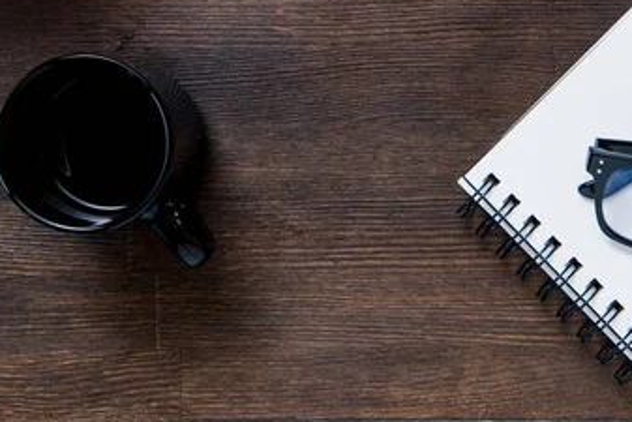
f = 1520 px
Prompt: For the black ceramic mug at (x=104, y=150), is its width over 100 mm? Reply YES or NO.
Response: NO.

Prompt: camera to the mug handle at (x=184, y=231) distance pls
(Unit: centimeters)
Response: Approximately 63.6 cm.

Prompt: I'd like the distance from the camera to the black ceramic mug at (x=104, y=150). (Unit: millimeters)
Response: Approximately 659 mm.

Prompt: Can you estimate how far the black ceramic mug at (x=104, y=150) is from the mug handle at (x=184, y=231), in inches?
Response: Approximately 2.2 in.

